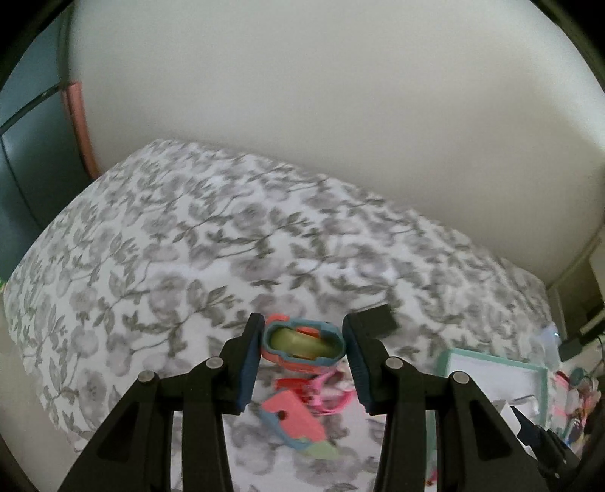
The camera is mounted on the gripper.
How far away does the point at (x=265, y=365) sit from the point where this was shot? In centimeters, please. 24.3 cm.
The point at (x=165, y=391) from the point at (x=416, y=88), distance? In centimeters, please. 52.0 cm.
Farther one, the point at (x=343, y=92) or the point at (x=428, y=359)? The point at (x=343, y=92).
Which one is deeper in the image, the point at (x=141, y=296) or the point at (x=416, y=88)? The point at (x=416, y=88).
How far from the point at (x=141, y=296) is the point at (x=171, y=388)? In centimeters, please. 27.3 cm.
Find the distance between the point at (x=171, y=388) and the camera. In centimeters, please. 6.4 cm.
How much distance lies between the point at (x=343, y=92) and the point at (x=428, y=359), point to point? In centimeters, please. 49.3 cm.
